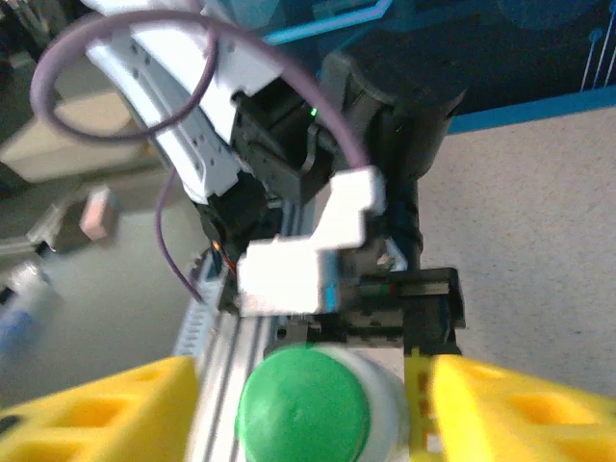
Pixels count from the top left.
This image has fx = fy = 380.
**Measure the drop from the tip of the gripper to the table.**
Around 31.3 cm.

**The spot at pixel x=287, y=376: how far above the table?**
Around 29.7 cm.

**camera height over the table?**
Around 40.1 cm.

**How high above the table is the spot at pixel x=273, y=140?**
Around 27.5 cm.

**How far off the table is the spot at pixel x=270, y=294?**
Around 29.0 cm.

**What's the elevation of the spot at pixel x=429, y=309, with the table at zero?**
Around 23.8 cm.

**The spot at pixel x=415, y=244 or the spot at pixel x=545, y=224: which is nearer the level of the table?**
The spot at pixel x=545, y=224.

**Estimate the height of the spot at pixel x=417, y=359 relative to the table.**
Around 23.4 cm.

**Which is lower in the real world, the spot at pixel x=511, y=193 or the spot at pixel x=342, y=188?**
The spot at pixel x=511, y=193.

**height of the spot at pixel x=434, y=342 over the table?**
Around 23.7 cm.

